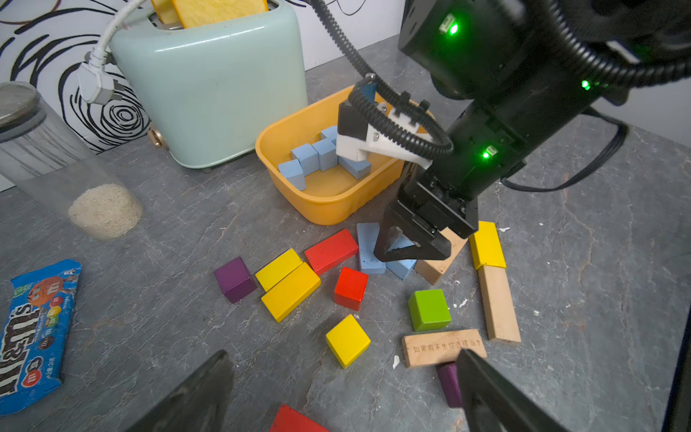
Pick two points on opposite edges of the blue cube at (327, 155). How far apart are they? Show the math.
Physical size ≈ 4.1 cm
Opposite edges: (322, 140), (331, 167)
Size in the image = √((331 − 322)² + (167 − 140)²) = 28 px
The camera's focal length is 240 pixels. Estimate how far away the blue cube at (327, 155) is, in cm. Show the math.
Depth = focal length × physical size / size in the image = 240 × 4.1 / 28 = 35.1 cm
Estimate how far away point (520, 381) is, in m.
0.227
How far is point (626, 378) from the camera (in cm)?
23.1
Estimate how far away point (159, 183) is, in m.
0.362
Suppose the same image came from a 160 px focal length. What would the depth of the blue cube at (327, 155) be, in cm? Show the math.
Depth = focal length × physical size / size in the image = 160 × 4.1 / 28 = 23.4 cm
